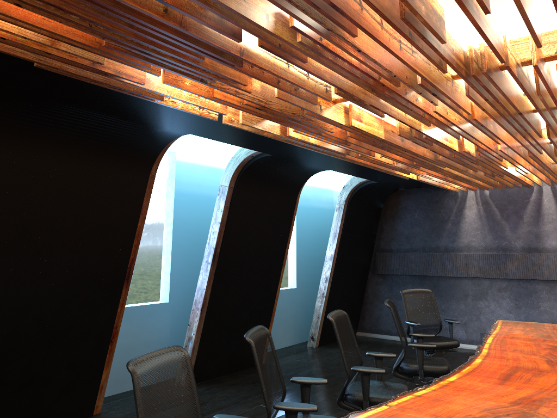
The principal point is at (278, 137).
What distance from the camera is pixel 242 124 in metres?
4.49

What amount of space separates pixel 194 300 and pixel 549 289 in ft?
20.2

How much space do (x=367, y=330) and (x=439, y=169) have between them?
16.1 ft

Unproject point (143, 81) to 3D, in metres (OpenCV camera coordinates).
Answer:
(-0.92, -0.38, 3.26)

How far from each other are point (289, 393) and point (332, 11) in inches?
216

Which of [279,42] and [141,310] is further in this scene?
[141,310]

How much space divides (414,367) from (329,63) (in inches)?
154

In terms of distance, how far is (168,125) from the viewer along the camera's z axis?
4.85 meters

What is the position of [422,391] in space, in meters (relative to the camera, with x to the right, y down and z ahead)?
(1.04, 1.84, 3.46)

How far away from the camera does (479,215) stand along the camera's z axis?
9.24 meters

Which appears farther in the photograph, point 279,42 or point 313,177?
point 313,177

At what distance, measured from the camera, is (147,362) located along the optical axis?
270 cm

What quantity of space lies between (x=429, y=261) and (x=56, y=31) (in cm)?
883

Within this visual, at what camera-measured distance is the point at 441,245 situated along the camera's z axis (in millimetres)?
9565

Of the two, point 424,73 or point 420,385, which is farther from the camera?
point 420,385

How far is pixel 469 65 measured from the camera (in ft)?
10.7

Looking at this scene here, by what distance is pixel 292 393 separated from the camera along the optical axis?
242 inches

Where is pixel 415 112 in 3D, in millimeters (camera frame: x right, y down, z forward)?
(1128, -205, 3918)

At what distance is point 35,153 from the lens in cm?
444

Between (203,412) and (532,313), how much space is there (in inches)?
241

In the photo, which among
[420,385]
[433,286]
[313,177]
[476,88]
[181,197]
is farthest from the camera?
[313,177]

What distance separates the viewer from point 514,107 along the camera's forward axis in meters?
3.78

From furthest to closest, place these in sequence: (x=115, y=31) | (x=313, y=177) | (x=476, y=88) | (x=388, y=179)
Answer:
(x=313, y=177) → (x=388, y=179) → (x=476, y=88) → (x=115, y=31)
